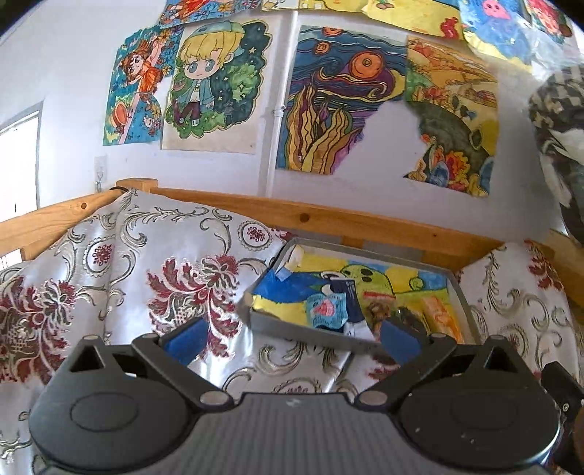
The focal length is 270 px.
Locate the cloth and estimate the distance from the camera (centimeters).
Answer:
[138,263], 34.6 centimeters

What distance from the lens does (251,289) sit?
406 mm

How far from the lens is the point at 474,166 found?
1.726 ft

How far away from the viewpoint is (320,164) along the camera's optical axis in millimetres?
583

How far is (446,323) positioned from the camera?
36.6 centimetres

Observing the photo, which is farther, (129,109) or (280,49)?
(129,109)

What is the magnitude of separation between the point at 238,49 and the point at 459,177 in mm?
617

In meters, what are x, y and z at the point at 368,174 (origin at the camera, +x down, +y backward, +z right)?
(-0.179, -0.576, 0.165)

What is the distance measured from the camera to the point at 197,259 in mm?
404

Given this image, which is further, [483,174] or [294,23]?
[483,174]

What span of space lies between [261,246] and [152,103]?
51.7cm

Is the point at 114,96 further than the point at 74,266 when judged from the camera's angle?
Yes

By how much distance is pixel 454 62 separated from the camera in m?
0.448

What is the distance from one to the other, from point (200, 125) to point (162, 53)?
275 millimetres

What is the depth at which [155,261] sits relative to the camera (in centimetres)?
36.7

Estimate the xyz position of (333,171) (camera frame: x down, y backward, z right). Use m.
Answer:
(-0.184, -0.585, 0.088)

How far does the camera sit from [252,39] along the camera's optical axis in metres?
0.497

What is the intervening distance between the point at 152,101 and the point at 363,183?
1.952 ft
